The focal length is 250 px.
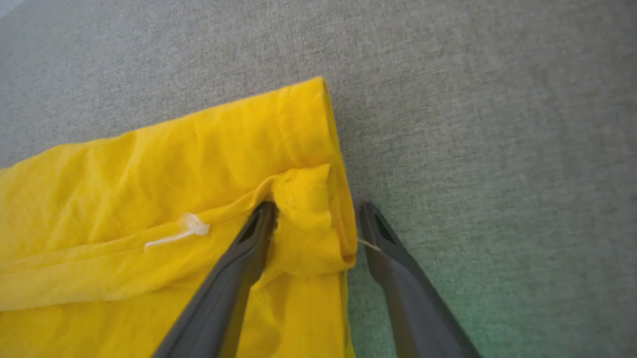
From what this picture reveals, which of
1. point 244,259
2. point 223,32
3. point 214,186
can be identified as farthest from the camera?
point 223,32

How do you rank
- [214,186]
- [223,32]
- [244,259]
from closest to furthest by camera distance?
1. [244,259]
2. [214,186]
3. [223,32]

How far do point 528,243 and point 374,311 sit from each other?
5.8 centimetres

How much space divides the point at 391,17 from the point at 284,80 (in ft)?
0.173

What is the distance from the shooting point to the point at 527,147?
83 millimetres

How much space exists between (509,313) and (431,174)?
0.175 feet

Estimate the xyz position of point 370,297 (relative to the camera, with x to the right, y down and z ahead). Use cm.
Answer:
(2.0, 4.5, 9.1)

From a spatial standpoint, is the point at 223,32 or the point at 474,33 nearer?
the point at 474,33

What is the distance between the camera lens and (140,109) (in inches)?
5.14

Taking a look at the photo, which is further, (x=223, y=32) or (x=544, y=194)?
(x=223, y=32)

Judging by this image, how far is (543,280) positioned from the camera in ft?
0.257

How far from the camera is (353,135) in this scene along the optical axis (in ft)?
0.322

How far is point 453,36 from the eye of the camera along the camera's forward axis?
95mm

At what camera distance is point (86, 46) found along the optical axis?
0.526 feet

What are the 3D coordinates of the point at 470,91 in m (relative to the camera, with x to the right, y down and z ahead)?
(0.057, -0.032, 0.090)

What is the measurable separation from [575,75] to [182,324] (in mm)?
145

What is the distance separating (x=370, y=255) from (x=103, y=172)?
0.392 feet

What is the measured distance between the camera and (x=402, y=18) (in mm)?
101

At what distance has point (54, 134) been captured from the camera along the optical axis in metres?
0.149

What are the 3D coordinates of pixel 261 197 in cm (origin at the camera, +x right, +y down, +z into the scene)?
(-2.1, 0.8, 9.2)

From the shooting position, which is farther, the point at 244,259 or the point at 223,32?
the point at 223,32

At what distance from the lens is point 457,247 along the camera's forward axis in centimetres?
8.6

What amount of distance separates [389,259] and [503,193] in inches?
1.89
